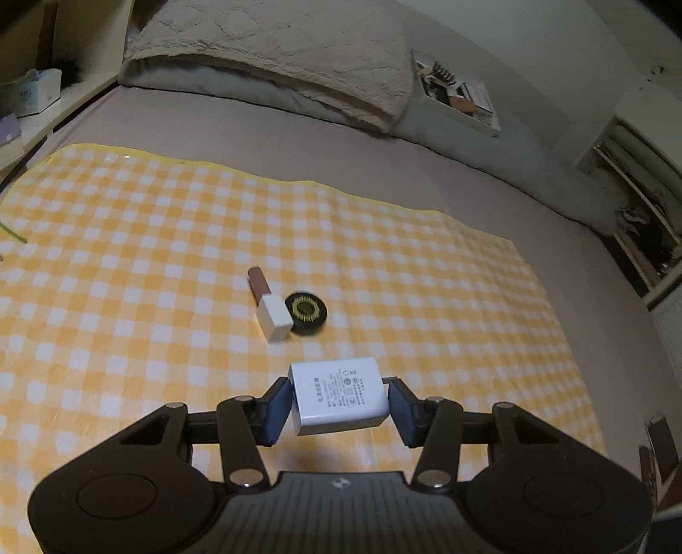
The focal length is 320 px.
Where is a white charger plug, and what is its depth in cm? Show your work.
Location: (338, 398)
Edges: (336, 359), (343, 431)
Apparent size = √((343 − 336)² + (431 − 359)²) = 72 px
Physical size ≈ 3.4 cm
Depth = focal length × physical size ÷ apparent size = 320 × 3.4 ÷ 72 = 15.1 cm
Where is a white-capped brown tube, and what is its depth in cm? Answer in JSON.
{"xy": [267, 308], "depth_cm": 31.5}
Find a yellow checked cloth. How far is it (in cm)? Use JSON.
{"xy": [127, 277], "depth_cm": 28.4}
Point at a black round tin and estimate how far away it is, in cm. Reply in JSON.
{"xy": [306, 313], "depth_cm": 34.3}
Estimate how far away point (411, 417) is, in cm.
10.4
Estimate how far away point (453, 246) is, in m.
0.55
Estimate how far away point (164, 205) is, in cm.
36.1
